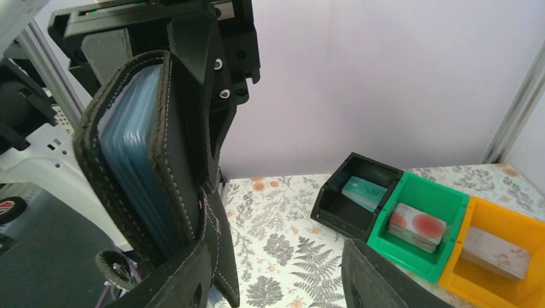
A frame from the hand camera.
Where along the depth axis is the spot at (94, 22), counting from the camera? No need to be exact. around 13 cm
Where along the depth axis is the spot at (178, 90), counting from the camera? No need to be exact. around 12 cm
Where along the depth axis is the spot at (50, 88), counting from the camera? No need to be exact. around 58 cm
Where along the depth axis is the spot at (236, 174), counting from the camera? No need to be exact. around 77 cm
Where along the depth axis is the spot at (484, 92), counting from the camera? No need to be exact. around 61 cm
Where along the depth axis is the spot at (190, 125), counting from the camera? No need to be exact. around 12 cm
